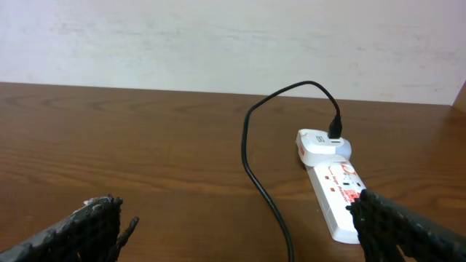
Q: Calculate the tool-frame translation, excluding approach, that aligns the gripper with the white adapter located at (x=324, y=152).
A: right: 0.129 metres; down: 0.093 metres
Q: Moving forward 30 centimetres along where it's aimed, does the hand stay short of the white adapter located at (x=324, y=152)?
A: no
